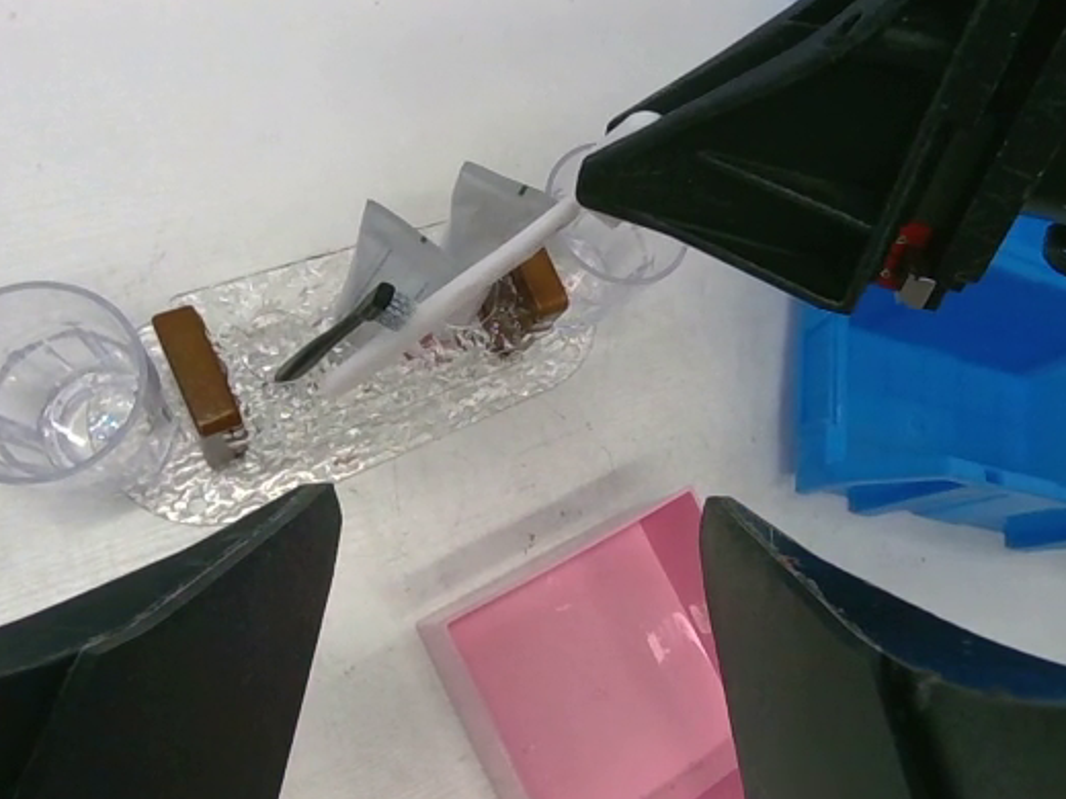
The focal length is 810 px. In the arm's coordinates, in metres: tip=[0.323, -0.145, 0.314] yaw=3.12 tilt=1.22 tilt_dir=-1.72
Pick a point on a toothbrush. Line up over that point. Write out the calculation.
Toothbrush: at (445, 296)
Where the gripper would land: (349, 616)
Offset right in the picture ≈ 0.004 m
Offset up in the picture ≈ 0.091 m
Picture right, in the arm's axes = (cos(yaw), sin(yaw)) = (cos(3.12), sin(3.12)) = (-1.000, 0.022)
Picture up, in the arm's axes = (-sin(yaw), cos(yaw)) = (-0.022, -1.000)
Move = offset right × picture right + offset up × picture up = 0.004 × (-1.000, 0.022) + 0.091 × (-0.022, -1.000) = (-0.006, -0.091) m
Goal = tip + move = (0.323, -0.145) + (-0.006, -0.091) = (0.317, -0.236) m
Length of the move = √((-0.006)² + (-0.091)²) = 0.091 m
Lined up before moving (within 0.02 m)? 0.091 ≥ 0.02, so no
